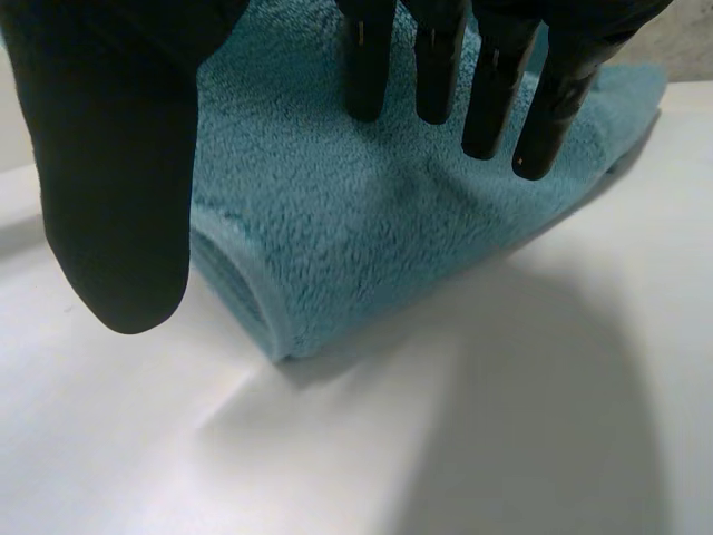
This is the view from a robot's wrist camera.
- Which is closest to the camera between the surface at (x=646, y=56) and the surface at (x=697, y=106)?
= surface at (x=697, y=106)
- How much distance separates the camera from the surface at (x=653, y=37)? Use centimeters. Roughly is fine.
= 52
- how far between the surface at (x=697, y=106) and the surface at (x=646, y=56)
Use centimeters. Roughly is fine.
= 13
